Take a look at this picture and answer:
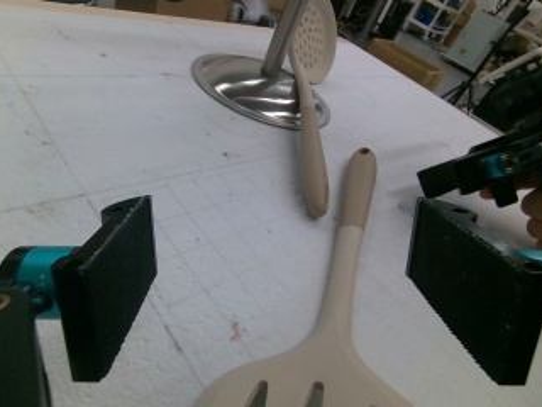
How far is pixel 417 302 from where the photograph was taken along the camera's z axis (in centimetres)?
22.2

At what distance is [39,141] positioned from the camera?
0.20 meters

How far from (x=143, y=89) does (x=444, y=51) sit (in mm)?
4840

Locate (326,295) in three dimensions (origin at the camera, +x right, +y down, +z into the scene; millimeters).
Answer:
(29, 49, 197)

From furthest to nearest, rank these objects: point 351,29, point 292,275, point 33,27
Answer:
point 351,29 → point 33,27 → point 292,275

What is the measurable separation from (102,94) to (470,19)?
4.89m

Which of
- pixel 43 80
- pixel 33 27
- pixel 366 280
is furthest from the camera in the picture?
pixel 33 27

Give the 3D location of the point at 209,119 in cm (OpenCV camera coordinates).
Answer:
(-5.0, -6.7, 29.2)

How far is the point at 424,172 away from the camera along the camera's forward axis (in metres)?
0.29

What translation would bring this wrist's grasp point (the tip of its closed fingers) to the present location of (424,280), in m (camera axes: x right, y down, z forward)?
(0.037, 0.014, -0.015)

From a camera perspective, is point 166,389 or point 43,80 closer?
point 166,389

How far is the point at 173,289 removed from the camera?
165 mm

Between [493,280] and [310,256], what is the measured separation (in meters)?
0.14

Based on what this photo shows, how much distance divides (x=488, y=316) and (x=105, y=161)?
0.20 m

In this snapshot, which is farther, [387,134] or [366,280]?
[387,134]

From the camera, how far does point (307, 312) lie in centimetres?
18.5

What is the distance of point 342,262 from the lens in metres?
0.22

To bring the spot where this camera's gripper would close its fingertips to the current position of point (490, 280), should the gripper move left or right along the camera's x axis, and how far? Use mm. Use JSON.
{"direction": "right", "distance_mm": 39}

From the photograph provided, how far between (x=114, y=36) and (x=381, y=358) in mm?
355

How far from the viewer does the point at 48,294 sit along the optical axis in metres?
0.07

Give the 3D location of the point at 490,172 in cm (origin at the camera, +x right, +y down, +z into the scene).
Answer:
(15.6, -2.2, 27.1)

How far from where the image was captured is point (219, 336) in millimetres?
156

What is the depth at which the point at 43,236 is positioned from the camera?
0.16 meters

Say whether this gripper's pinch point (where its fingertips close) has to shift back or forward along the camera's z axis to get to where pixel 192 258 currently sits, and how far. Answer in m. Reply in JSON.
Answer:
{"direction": "forward", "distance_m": 0.069}

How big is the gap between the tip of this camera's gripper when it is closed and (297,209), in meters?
0.13

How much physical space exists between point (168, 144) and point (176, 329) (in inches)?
5.34

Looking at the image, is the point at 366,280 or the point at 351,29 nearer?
the point at 366,280
